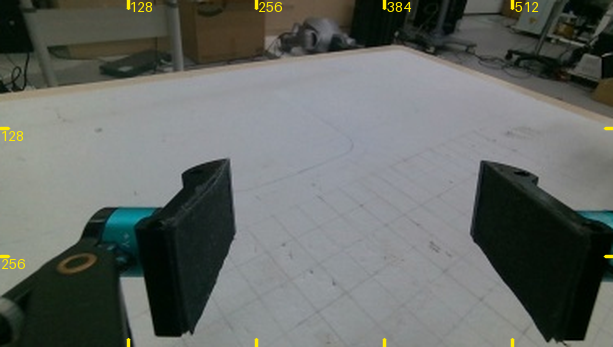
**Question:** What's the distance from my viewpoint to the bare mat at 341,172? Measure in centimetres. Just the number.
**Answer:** 28.5

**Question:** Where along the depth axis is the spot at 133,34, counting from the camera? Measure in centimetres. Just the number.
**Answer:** 176.0

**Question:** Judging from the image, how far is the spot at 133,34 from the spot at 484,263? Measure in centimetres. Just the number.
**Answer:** 197.0

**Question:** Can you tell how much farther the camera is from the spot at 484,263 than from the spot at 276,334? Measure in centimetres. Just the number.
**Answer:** 4.8

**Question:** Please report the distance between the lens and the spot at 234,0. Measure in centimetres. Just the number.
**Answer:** 227.7

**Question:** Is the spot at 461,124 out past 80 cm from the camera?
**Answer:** Nope.

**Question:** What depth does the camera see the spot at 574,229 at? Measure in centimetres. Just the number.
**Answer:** 6.4

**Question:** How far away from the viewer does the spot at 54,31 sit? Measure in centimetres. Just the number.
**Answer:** 154.9

